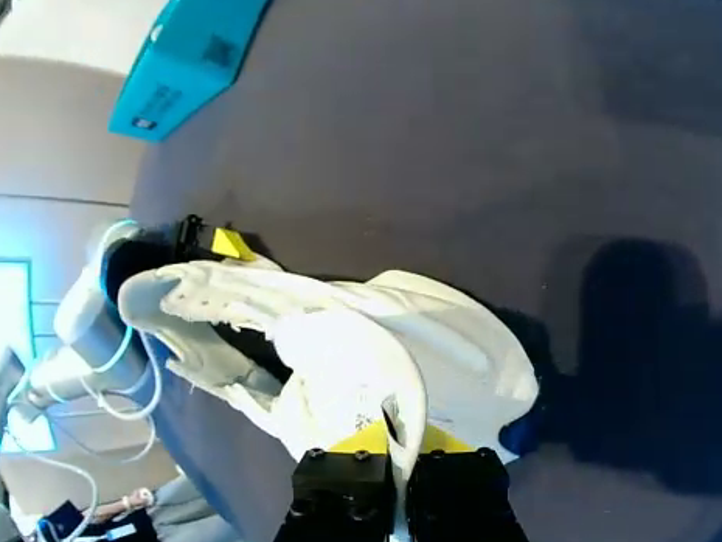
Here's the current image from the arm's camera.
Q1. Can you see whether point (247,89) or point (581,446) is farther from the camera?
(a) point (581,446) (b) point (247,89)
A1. b

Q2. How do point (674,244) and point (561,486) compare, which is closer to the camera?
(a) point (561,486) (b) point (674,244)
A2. b

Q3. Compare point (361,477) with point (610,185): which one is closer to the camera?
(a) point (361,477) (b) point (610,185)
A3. a

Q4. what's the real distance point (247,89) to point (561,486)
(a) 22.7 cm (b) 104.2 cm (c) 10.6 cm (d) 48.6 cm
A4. d

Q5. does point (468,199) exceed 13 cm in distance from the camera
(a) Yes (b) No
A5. a

